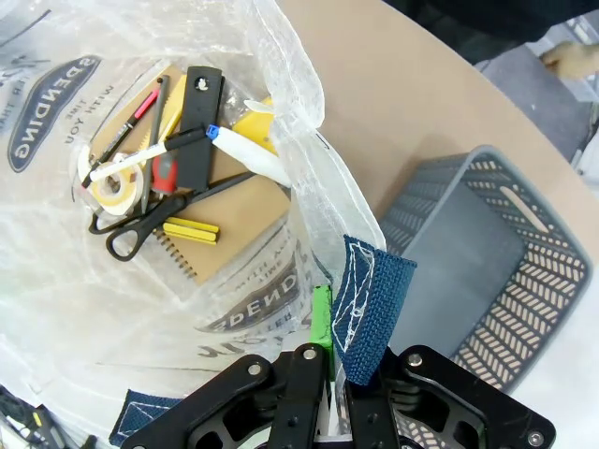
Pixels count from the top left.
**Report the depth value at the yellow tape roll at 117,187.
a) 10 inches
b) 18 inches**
a

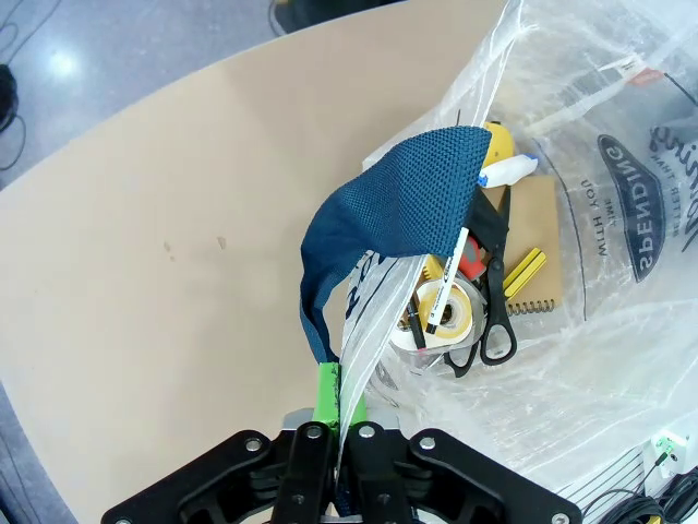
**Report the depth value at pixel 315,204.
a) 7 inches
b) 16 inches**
b

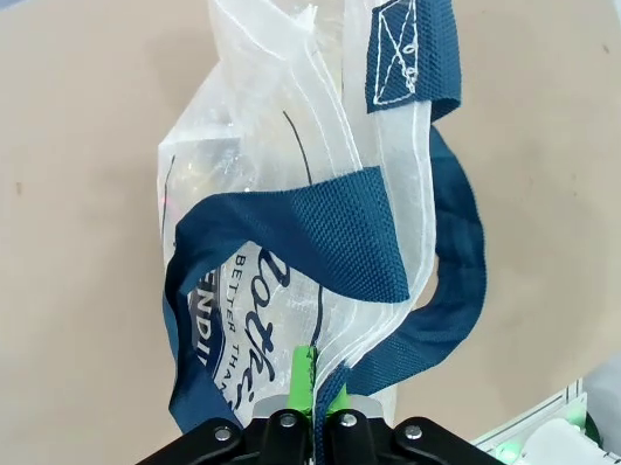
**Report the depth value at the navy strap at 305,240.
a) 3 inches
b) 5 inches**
b

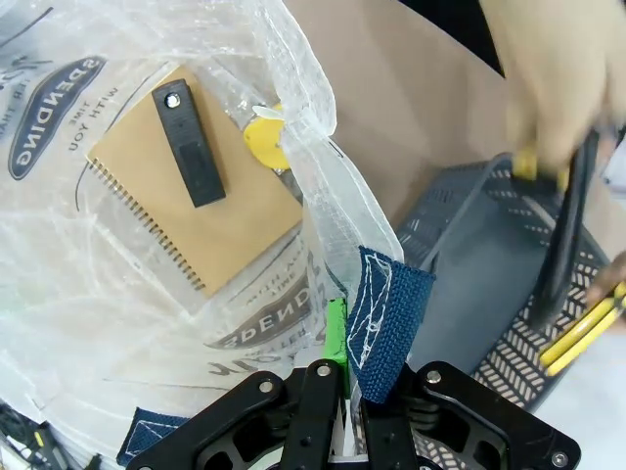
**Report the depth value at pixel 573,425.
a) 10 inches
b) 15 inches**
b

